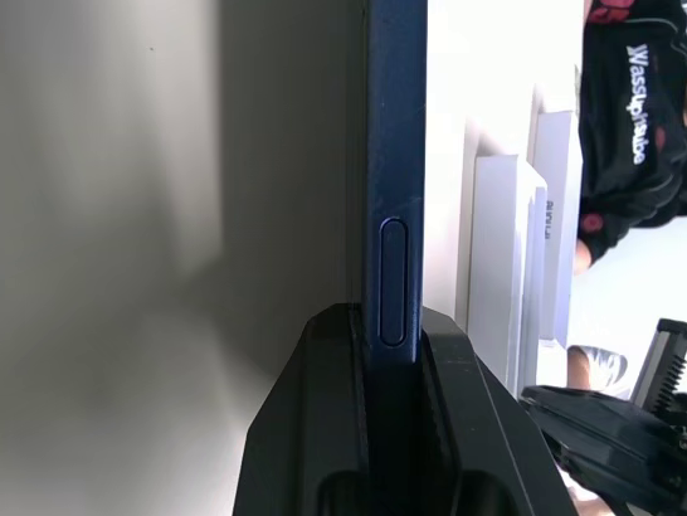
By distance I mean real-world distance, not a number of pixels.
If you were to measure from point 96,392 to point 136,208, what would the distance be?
29 mm

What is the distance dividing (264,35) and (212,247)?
0.043 m

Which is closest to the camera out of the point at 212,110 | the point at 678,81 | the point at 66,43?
the point at 66,43

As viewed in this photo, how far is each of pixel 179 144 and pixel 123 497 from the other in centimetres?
5.8

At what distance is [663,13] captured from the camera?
3.127 feet

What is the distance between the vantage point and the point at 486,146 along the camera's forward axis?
254mm

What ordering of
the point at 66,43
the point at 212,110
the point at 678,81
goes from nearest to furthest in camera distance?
1. the point at 66,43
2. the point at 212,110
3. the point at 678,81

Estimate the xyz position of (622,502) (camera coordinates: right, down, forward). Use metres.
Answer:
(0.103, 0.090, 0.180)

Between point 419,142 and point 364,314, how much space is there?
25 millimetres

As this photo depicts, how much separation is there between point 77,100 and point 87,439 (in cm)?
4.9

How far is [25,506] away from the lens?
2.57 inches

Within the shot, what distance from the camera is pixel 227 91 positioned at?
0.089 metres

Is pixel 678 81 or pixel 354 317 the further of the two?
pixel 678 81

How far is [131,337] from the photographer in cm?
7.6

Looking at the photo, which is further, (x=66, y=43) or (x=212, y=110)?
(x=212, y=110)

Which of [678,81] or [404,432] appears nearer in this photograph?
[404,432]

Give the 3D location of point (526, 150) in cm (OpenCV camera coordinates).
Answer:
(12.8, -7.5, 35.1)

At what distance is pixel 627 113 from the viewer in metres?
0.978

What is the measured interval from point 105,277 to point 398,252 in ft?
0.141

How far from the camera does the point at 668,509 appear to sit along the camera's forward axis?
0.173 m

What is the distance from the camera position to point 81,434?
0.071 meters

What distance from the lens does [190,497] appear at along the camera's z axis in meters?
0.087

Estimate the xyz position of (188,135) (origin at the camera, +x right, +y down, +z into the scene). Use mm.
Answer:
(-26, -20, 82)
